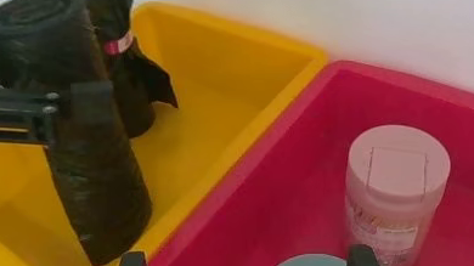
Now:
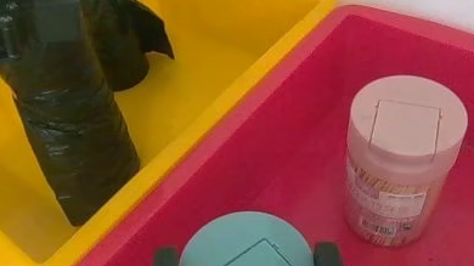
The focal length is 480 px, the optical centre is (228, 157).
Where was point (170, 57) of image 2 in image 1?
[174, 106]
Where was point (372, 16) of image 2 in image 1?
[361, 71]
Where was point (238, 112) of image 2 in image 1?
[248, 159]
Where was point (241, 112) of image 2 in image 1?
[250, 159]
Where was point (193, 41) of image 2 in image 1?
[195, 92]
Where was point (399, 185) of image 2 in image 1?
[393, 221]
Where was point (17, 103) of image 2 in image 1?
[47, 153]
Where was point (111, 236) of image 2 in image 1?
out of view
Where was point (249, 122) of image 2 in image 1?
[258, 168]
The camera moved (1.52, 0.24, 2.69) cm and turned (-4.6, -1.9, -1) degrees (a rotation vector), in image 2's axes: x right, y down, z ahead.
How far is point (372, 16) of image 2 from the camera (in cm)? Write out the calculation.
Match in image 1: (361, 71)
Lens distortion: small
With the camera's turn undone = (361, 71) rotated by (4.6, 1.9, 1) degrees = (383, 32)
Disparity in y = 32 - 16 = 16 px
Pixels from centre = 32 - 157 = -125 px
Depth = (focal length * move down - pixels from centre * move ahead) / disparity = (480 * 0.24 - (-125) * 2.69) / 16 = (115.2 - (-336.25)) / 16 = 451.45 / 16 = 28.2 cm
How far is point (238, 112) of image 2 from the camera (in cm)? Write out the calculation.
Match in image 1: (248, 159)
Lens distortion: small
With the camera's turn undone = (248, 159) rotated by (4.6, 1.9, 1) degrees = (264, 121)
Disparity in x = 264 - 238 = 26 px
Pixels from centre = 264 - 228 = 36 px
Depth = (focal length * move right - pixels from centre * move ahead) / disparity = (480 * 1.52 - 36 * 2.69) / 26 = (729.6 - 96.84) / 26 = 632.76 / 26 = 24.3 cm
